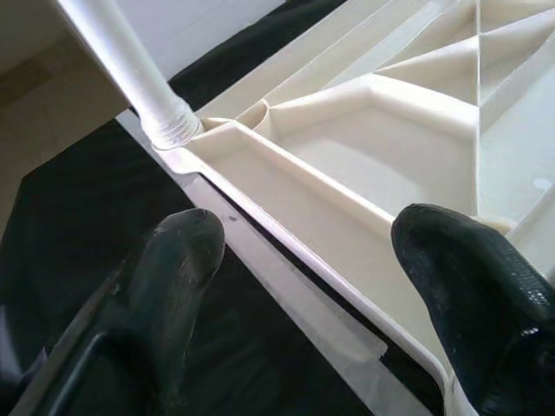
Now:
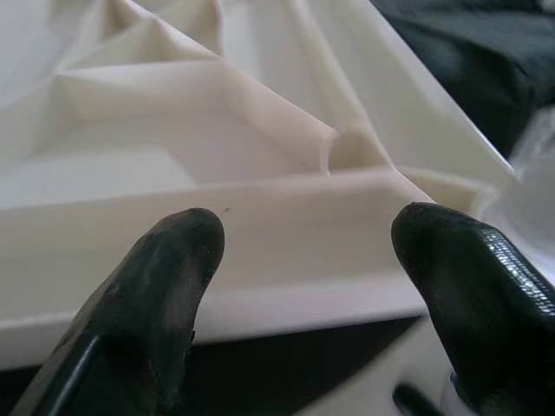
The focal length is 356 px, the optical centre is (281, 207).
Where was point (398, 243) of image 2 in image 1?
on the gripper
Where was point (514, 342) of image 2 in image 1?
on the gripper
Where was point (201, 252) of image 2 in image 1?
on the gripper
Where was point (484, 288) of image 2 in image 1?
on the gripper
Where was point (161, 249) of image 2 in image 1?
on the gripper
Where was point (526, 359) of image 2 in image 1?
on the gripper
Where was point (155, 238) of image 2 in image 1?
on the gripper
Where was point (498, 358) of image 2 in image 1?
on the gripper
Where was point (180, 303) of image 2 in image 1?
on the gripper
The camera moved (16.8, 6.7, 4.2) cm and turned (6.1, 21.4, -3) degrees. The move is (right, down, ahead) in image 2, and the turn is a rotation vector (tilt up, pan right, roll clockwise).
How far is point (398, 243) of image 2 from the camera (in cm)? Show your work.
Match in image 1: it moves with the camera, so can't triangulate
Depth by eye ≈ 10.0 cm
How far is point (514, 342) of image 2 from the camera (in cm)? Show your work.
Match in image 1: it moves with the camera, so can't triangulate
Depth by eye ≈ 5.8 cm
